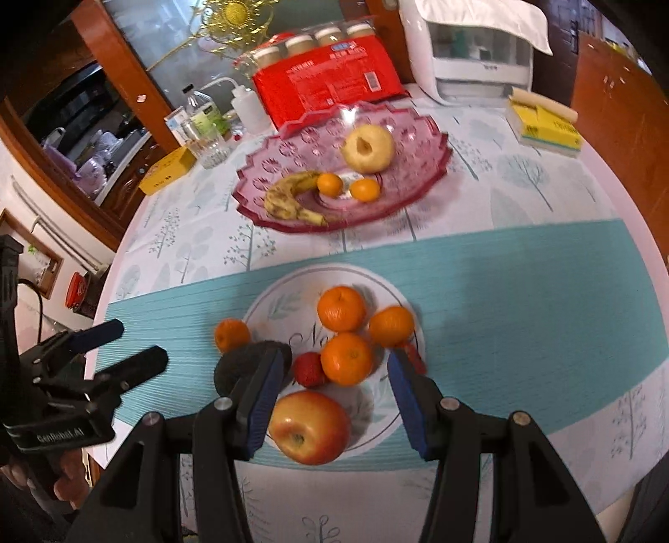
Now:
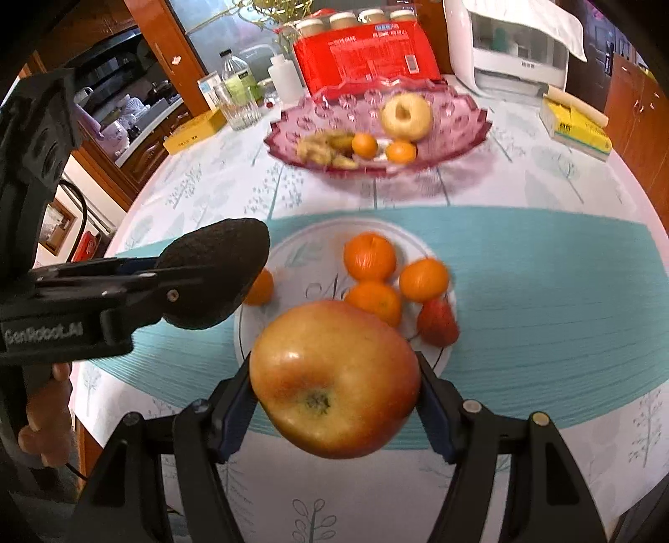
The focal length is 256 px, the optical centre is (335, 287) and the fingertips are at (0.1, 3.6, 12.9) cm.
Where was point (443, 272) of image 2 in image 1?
[409, 315]
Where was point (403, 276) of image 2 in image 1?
[372, 323]
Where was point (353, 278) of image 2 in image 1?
[328, 329]
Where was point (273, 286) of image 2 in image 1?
[259, 338]
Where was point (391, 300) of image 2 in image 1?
[362, 351]
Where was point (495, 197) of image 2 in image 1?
[461, 223]
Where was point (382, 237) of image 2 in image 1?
[351, 288]
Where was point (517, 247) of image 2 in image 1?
[482, 275]
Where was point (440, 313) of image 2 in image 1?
[407, 355]
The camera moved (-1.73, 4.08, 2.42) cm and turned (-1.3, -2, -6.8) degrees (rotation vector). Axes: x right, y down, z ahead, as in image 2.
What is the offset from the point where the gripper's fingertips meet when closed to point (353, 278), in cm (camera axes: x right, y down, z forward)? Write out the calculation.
Same point in image 1: (328, 329)
Lens distortion: small
Without the rotation = (328, 329) rotated by (1.3, 2, 6.8) degrees = (332, 322)
Disparity in y = 322 - 278 = 44 px
Pixels from centre = 322 - 287 = 35 px
Depth = (focal length * move down - pixels from centre * move ahead) / disparity = (256 * 4.08 - 35 * 2.42) / 44 = (1044.48 - 84.7) / 44 = 959.78 / 44 = 21.8 cm
Right of the camera = (x - centre x) * depth / focal length = (353 - 335) * 21.8 / 256 = 1.5 cm
Down from the camera = (y - centre y) * depth / focal length = (278 - 287) * 21.8 / 256 = -0.8 cm
Offset = (right, down, depth) - fingertips = (1.5, -0.8, 21.8) - (0.1, 3.6, 12.9) = (1.4, -4.4, 8.9) cm
Would the fingertips close on that exact spot? no
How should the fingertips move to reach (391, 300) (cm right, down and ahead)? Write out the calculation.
Same point in image 1: (362, 351)
Lens distortion: small
Without the rotation = (362, 351) rotated by (1.3, 2, 6.8) degrees = (363, 348)
Disparity in y = 348 - 300 = 48 px
Pixels from centre = 348 - 287 = 61 px
Depth = (focal length * move down - pixels from centre * move ahead) / disparity = (256 * 4.08 - 61 * 2.42) / 48 = (1044.48 - 147.62) / 48 = 896.86 / 48 = 18.7 cm
Right of the camera = (x - centre x) * depth / focal length = (391 - 335) * 18.7 / 256 = 4.1 cm
Down from the camera = (y - centre y) * depth / focal length = (300 - 287) * 18.7 / 256 = 0.9 cm
Offset = (right, down, depth) - fingertips = (4.1, 0.9, 18.7) - (0.1, 3.6, 12.9) = (4.0, -2.7, 5.8) cm
Would the fingertips close on that exact spot? no
